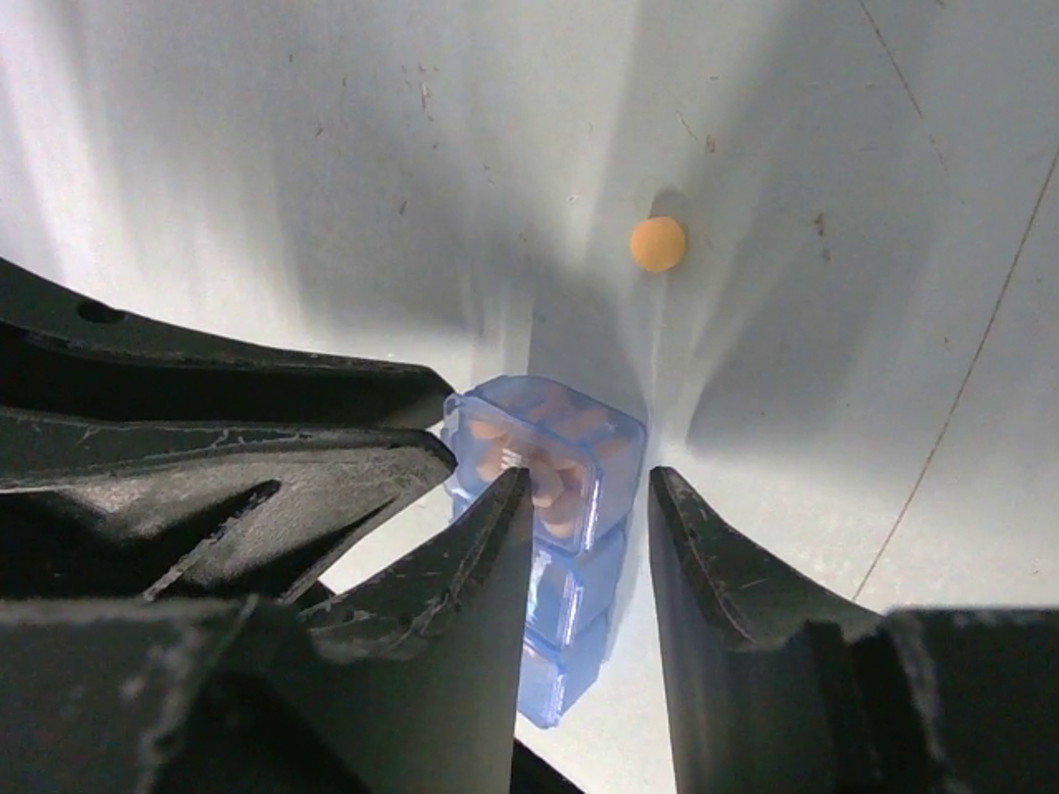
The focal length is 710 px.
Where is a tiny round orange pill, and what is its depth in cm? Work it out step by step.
Position in the image: (657, 235)
Edge pixels: (658, 217), (658, 272)
Size in the image = 272 - 217 = 55 px
Physical size ≈ 1.0 cm
Depth = focal length × physical size / size in the image = 710 × 1.0 / 55 = 12.9 cm
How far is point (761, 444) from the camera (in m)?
0.143
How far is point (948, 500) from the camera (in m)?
0.125
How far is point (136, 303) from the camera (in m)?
0.293
